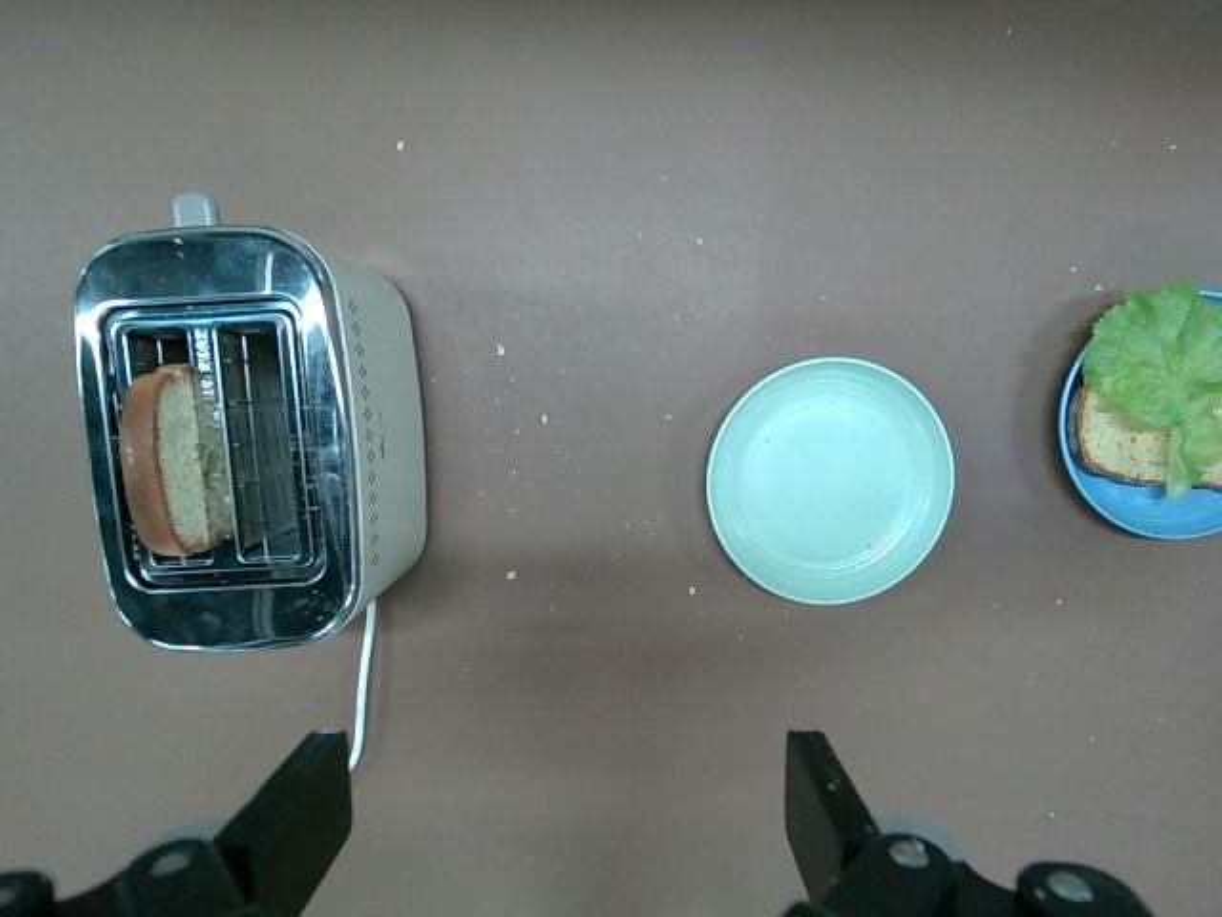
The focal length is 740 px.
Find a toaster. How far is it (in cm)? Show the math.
Position in the image: (294, 335)
Edge pixels: (231, 226), (278, 645)
Size in pixels = sqrt((278 - 231)**2 + (645 - 226)**2) = 422 px
Real size ~ 24.1 cm
Distance = focal length * real size / size in pixels = 740 * 24.1 / 422 = 42.3 cm
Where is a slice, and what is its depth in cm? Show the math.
Position in the image: (172, 447)
Edge pixels: (158, 366), (187, 553)
Size in pixels = sqrt((187 - 158)**2 + (553 - 366)**2) = 189 px
Real size ~ 10.1 cm
Distance = focal length * real size / size in pixels = 740 * 10.1 / 189 = 39.5 cm
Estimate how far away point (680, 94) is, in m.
0.576
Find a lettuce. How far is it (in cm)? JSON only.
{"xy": [1152, 362], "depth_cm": 56.2}
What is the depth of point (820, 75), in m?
0.575
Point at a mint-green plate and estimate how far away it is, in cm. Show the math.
Position in the image: (829, 486)
Edge pixels: (707, 480), (953, 480)
Size in pixels = 953 - 707 = 246 px
Real size ~ 19.7 cm
Distance = focal length * real size / size in pixels = 740 * 19.7 / 246 = 59.3 cm
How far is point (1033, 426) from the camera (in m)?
0.605
